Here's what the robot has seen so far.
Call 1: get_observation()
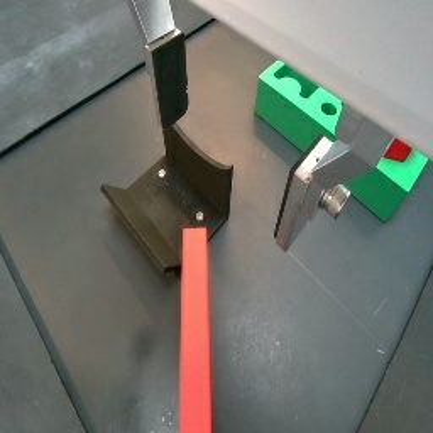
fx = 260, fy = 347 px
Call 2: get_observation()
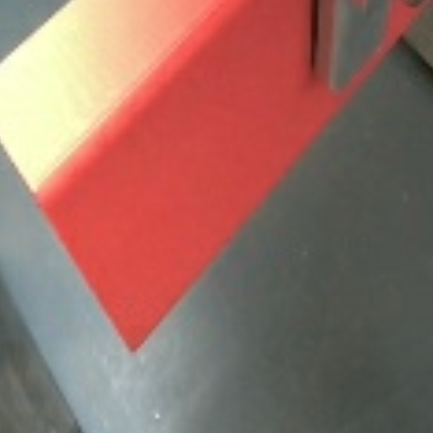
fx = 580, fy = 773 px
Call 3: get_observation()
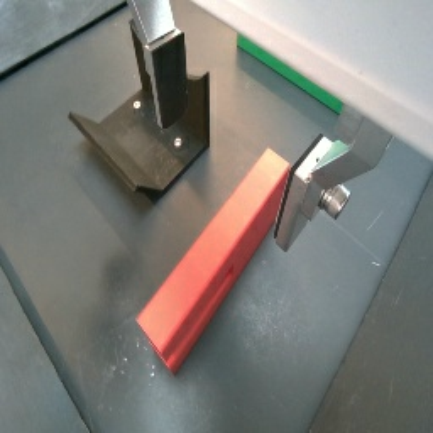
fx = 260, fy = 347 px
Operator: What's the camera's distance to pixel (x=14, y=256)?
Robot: 25.9 centimetres
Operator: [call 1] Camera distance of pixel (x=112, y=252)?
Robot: 32.1 centimetres
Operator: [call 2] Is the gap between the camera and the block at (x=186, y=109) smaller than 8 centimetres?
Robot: no
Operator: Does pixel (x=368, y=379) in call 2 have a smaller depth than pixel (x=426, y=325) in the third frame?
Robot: no
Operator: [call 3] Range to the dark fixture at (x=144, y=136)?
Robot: 31.7 centimetres
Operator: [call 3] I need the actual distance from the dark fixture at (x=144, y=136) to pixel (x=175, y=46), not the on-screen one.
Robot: 19.0 centimetres
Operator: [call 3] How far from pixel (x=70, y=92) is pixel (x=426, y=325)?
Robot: 43.7 centimetres
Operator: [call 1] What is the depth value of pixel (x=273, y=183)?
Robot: 37.1 centimetres
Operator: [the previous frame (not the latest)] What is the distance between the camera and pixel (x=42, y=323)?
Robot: 25.3 centimetres
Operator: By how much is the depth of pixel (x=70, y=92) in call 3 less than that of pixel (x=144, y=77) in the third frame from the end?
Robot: 10.9 centimetres
